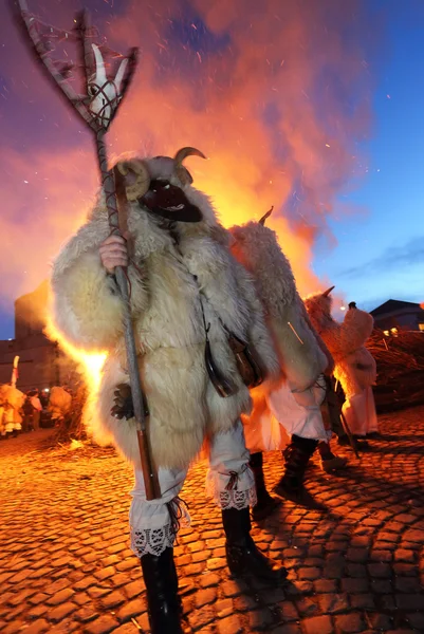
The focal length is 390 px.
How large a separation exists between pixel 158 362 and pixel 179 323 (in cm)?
23

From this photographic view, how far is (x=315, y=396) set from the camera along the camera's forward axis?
11.4 ft

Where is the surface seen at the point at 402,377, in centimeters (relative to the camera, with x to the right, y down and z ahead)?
(405, 129, 821)

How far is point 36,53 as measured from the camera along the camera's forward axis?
77.5 inches

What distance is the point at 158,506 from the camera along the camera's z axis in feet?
6.29

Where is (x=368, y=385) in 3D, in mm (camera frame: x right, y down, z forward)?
(2305, 1005, 5691)

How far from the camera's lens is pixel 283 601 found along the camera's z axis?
1.90m

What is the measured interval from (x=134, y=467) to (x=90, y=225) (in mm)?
1304

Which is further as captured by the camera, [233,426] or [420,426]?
[420,426]

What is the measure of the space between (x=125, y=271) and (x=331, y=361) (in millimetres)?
2286

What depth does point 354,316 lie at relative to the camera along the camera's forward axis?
5402mm

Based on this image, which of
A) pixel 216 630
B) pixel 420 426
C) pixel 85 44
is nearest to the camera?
pixel 216 630

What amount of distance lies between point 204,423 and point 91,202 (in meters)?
1.39

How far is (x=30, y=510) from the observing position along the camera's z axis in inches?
165

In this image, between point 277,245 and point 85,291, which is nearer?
point 85,291

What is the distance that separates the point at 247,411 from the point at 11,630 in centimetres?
166

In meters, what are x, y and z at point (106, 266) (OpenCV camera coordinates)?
(-0.53, -0.25, 1.93)

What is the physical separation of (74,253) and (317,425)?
7.73 ft

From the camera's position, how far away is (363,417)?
18.0ft

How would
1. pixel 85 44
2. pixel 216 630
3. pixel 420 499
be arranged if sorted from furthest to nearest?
pixel 420 499 > pixel 85 44 > pixel 216 630

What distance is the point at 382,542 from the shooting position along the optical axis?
236cm

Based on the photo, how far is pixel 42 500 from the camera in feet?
15.1
